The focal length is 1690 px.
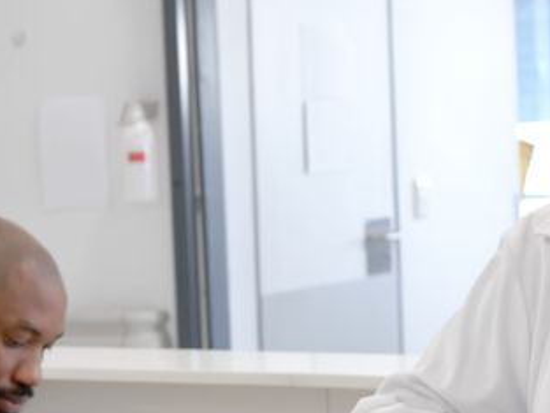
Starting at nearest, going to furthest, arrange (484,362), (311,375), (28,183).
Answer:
(484,362)
(311,375)
(28,183)

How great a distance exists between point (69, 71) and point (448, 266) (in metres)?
1.81

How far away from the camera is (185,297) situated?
16.8ft

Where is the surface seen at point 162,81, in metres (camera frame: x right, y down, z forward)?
(-0.34, -0.38, 5.15)

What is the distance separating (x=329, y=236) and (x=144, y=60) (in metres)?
0.97

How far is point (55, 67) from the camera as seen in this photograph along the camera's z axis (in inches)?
209

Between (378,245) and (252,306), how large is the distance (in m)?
0.81

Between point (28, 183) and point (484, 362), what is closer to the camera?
point (484, 362)

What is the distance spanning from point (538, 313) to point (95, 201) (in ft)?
11.8

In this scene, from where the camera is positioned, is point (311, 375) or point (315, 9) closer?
point (311, 375)

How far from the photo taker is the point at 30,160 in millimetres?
5362

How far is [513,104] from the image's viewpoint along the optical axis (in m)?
6.64

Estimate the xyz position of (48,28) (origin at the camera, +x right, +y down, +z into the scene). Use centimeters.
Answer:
(-70, -55, 531)

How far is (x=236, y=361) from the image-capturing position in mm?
3311

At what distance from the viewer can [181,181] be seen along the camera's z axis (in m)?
5.09

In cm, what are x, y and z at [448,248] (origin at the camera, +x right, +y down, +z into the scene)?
(66, 16, 636)

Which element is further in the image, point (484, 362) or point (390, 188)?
point (390, 188)

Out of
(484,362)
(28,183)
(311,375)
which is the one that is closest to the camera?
(484,362)

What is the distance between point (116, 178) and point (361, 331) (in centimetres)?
114

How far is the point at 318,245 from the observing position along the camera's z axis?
223 inches

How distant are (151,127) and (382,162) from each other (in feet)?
3.83

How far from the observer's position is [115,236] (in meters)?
5.25

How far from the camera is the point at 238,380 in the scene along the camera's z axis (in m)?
3.13
